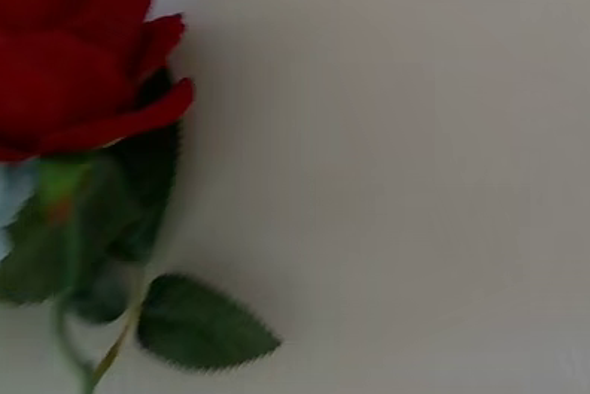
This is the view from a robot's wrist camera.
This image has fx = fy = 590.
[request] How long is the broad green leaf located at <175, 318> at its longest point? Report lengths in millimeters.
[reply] 47 mm
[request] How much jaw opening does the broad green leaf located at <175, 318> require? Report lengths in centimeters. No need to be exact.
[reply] 3 cm
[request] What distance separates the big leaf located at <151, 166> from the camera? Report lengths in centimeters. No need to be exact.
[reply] 21 cm
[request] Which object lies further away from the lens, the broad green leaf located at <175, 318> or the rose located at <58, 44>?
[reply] The broad green leaf
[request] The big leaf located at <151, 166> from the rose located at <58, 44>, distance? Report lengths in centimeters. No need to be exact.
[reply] 7 cm
